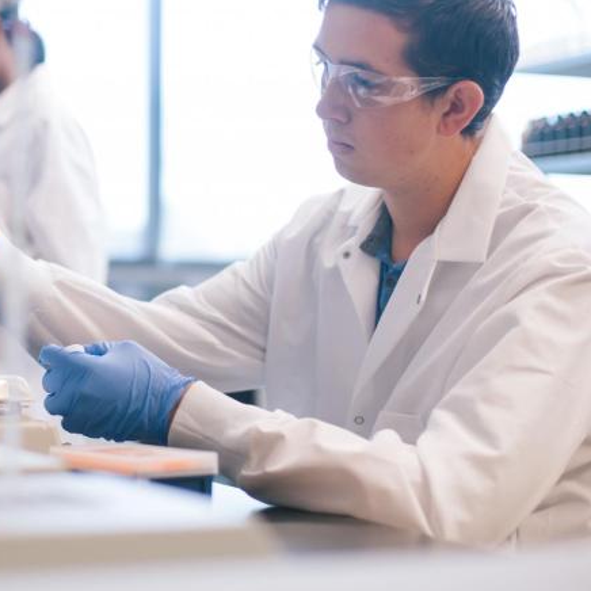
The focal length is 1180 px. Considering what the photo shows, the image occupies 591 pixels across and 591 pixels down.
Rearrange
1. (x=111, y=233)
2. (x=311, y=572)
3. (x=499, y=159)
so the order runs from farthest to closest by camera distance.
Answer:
(x=111, y=233)
(x=499, y=159)
(x=311, y=572)

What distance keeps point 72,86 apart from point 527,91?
2.34 metres

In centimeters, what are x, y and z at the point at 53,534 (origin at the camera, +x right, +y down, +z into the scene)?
(-11, 11, 55)

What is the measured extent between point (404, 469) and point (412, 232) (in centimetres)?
73

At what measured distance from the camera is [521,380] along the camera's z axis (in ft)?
4.47

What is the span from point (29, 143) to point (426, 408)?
1.38 m

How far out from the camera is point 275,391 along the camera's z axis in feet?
6.75

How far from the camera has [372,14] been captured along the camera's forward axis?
176cm

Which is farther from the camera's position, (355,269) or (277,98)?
(277,98)

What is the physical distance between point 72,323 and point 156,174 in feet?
12.0

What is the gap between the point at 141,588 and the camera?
404 millimetres

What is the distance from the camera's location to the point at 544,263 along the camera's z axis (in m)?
1.52

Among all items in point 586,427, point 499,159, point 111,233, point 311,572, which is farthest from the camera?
point 111,233

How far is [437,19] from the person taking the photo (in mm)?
1760

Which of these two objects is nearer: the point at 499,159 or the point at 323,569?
the point at 323,569

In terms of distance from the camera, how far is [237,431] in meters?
1.34

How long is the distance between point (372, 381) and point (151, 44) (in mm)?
4135

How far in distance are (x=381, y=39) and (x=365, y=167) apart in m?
0.19

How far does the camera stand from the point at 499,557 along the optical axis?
46 centimetres

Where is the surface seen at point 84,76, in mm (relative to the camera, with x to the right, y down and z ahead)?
(-963, -1001, 5363)

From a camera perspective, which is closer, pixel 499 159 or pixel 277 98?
pixel 499 159

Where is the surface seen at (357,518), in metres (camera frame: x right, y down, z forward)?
(0.06, 0.22, 1.18)

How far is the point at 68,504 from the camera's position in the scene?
2.11 ft
